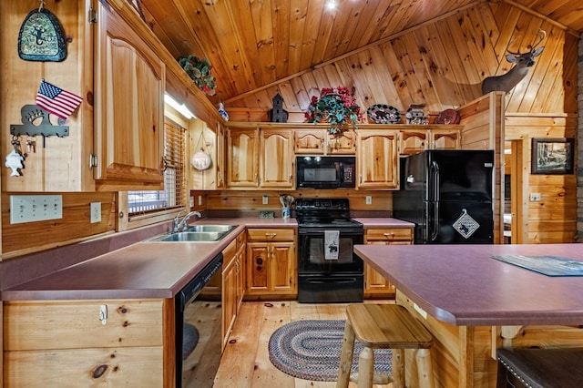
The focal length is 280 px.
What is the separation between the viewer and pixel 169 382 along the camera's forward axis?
1089 mm

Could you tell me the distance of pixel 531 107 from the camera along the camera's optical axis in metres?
3.88

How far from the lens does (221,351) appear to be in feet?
6.51

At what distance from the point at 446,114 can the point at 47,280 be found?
4.14m

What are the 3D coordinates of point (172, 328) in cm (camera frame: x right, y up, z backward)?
(-47, -53, -112)

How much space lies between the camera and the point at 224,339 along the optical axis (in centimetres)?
209

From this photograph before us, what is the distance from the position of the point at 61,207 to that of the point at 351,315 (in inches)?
55.6

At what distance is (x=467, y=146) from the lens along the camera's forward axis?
3439 millimetres

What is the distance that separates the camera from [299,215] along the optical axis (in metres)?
3.68

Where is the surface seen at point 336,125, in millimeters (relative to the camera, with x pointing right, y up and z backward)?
(538, 821, -3377)

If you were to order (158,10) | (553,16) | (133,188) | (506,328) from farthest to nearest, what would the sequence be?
(553,16) > (158,10) > (133,188) > (506,328)

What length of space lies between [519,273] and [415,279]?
18.0 inches

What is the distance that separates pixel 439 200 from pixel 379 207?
3.19 ft

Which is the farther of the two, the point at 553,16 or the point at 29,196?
the point at 553,16

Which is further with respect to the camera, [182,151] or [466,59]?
[466,59]

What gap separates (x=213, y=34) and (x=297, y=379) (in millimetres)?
2672

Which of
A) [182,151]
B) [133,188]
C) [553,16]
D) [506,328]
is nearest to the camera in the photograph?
[506,328]

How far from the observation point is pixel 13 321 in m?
1.01

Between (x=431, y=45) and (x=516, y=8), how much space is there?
1.22 m

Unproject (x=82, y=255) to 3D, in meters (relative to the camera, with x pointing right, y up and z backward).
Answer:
(-1.03, -0.30, -1.39)

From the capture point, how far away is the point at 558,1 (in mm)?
3521

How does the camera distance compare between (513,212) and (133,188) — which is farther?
(513,212)

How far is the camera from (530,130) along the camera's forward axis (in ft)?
12.6
